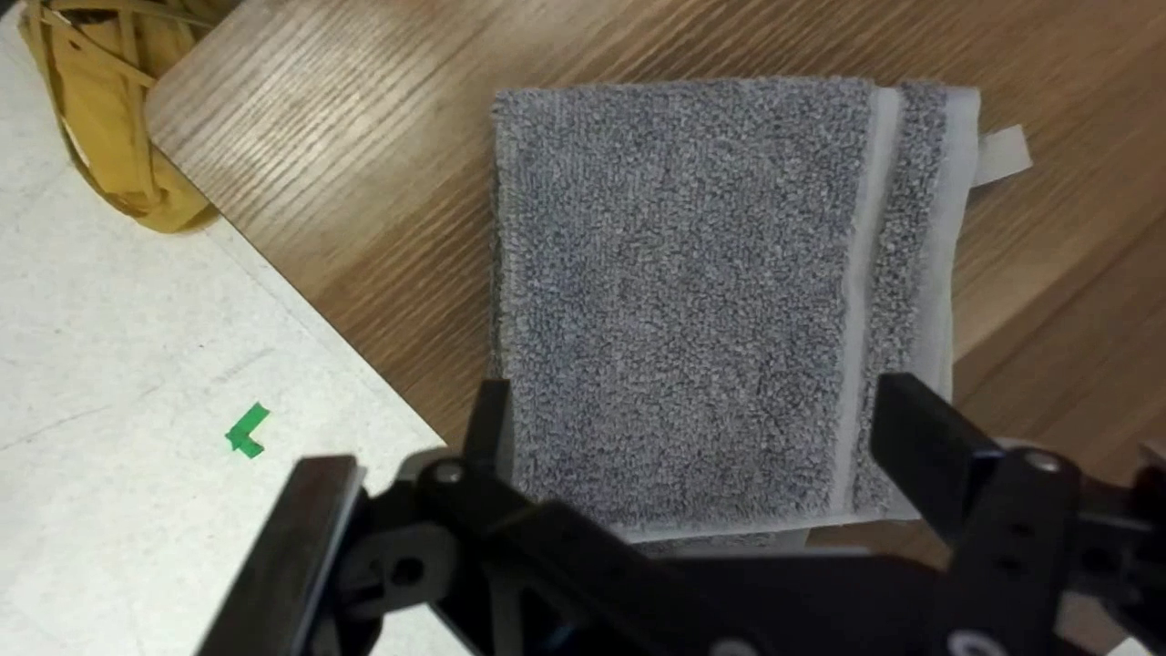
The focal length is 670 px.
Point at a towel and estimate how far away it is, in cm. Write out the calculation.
Position in the image: (683, 274)
Edges: (495, 312), (952, 317)
Apparent size = sqrt((952 - 495)^2 + (317 - 312)^2) = 457 px
Actual size: about 17.7 cm
Distance from the camera = focal length * actual size / apparent size = 670 * 17.7 / 457 = 25.9 cm
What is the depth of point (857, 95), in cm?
24.1
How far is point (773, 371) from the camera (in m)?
0.266
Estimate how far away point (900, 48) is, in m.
0.259
